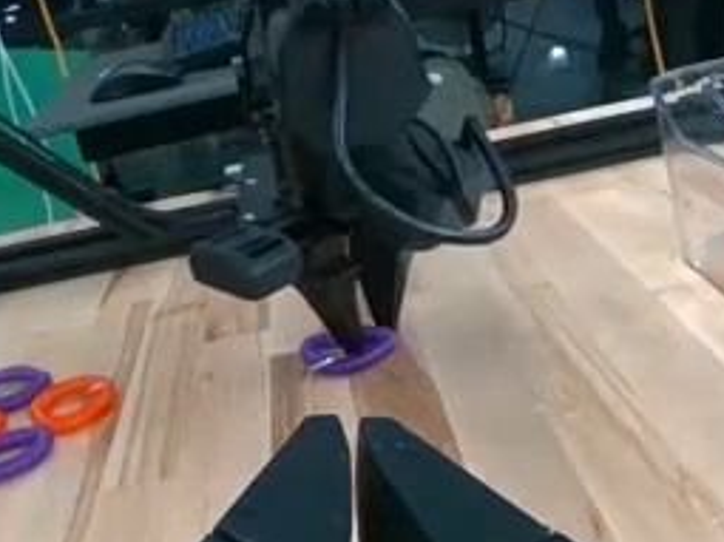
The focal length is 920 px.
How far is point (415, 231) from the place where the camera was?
421 millimetres

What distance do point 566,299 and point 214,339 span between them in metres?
0.22

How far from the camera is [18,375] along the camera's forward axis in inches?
22.31

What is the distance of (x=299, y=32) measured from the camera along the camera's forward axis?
373mm

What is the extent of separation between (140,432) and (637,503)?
0.26 m

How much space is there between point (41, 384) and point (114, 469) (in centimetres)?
12.1

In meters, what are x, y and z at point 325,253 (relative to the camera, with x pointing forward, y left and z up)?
(0.472, 0.020, 0.008)

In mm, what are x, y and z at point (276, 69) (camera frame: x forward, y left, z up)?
(379, 36, 82)

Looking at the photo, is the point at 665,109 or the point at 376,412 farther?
the point at 665,109

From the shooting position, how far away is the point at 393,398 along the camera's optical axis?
0.48 meters

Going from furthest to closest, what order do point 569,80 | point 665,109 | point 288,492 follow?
1. point 569,80
2. point 665,109
3. point 288,492

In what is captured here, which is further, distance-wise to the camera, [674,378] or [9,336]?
[9,336]

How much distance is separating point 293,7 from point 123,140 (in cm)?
68.7

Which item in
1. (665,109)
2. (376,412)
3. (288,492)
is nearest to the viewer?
(288,492)

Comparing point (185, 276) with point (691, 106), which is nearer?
point (691, 106)

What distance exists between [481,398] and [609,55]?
97.30 inches

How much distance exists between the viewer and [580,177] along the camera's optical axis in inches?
29.66

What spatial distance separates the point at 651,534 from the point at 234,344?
29.9 centimetres

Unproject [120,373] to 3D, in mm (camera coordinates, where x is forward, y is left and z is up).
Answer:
(564, 151, -64)

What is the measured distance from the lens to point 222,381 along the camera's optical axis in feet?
1.73

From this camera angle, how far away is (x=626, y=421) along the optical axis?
422 mm

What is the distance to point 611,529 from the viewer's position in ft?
1.17

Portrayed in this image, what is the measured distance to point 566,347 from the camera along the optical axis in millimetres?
497
